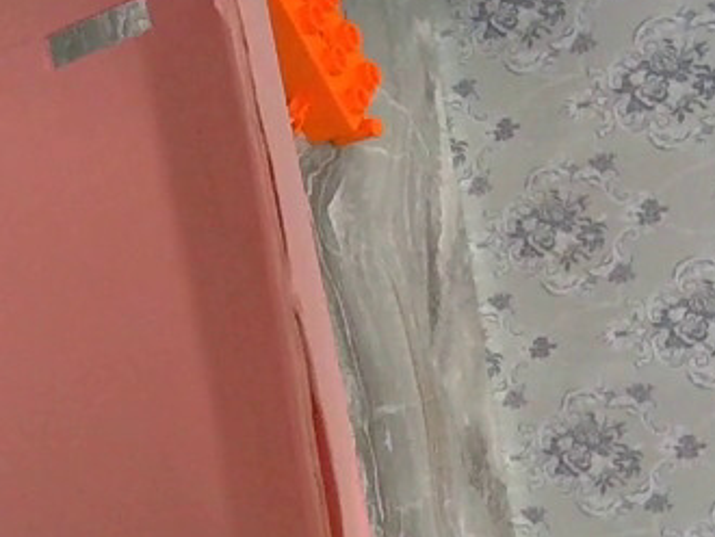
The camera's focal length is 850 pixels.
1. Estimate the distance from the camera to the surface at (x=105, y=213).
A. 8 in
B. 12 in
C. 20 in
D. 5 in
D. 5 in
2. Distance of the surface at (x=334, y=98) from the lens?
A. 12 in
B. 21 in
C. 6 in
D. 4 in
A. 12 in
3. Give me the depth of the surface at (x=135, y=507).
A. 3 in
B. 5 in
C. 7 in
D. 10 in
B. 5 in
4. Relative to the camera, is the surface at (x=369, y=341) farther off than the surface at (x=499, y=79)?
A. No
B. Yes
A. No
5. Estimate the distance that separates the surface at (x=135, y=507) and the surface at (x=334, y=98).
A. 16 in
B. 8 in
B. 8 in
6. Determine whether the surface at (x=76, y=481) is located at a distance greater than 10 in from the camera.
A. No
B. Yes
A. No
